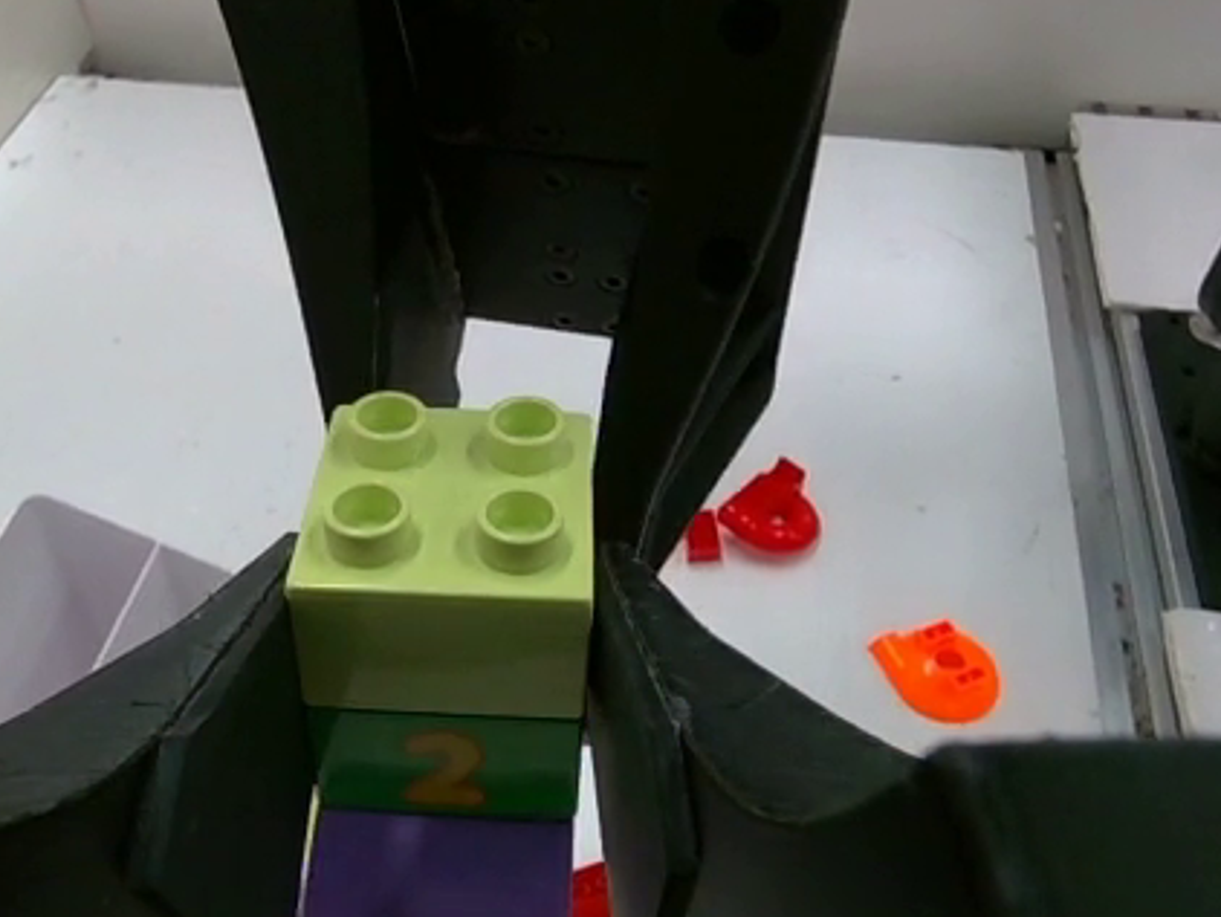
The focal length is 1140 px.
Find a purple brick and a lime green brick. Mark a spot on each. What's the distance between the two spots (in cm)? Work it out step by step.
Purple brick: pixel (438, 915), depth ≈ 13.2 cm
Lime green brick: pixel (444, 559), depth ≈ 11.9 cm
Gap in the image plane ≈ 4.3 cm
Depth gap = 13.2 − 11.9 = 1.3 cm
Distance = √(gap in the image plane² + depth gap²) = √(4.3² + 1.3²) = 4.5 cm
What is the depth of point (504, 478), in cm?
12.9
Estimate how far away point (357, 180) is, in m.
0.16
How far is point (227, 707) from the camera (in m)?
0.09
